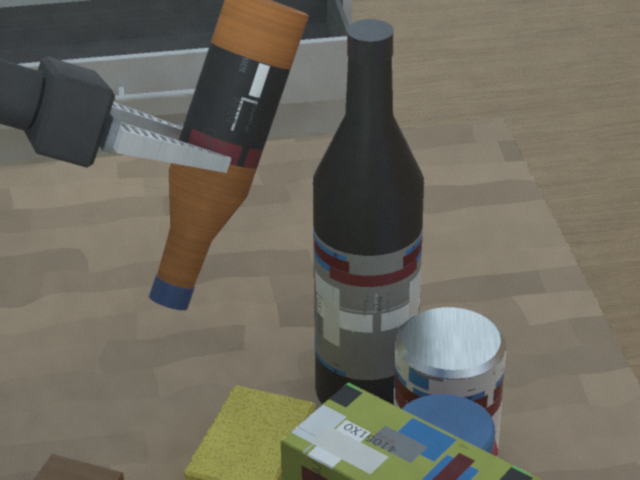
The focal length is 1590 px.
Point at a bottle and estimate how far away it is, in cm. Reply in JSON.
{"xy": [365, 228], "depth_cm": 105.8}
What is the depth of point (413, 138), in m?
1.47
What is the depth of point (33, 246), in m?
1.34
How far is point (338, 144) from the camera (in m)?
1.05
